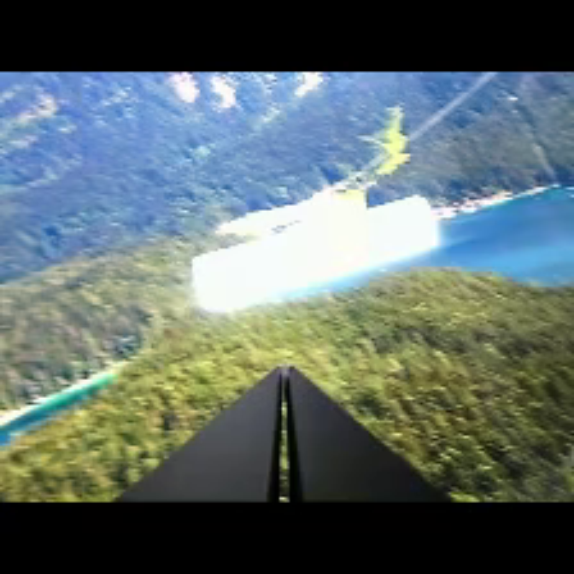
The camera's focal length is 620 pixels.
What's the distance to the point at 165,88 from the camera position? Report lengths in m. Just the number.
0.475
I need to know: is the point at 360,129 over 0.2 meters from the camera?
Yep
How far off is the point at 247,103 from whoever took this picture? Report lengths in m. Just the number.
0.477
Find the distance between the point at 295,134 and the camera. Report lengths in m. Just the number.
0.476
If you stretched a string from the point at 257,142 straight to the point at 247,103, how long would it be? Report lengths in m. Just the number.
0.032
